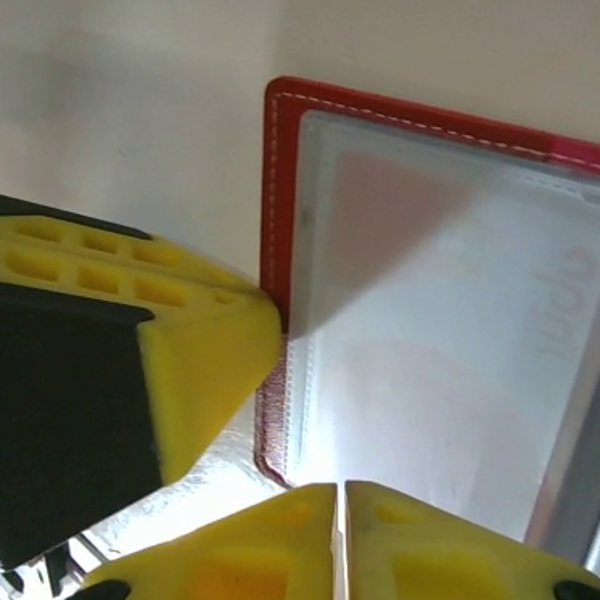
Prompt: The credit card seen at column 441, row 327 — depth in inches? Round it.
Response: 4 inches.

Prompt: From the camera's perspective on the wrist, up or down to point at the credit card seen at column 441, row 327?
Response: Up.

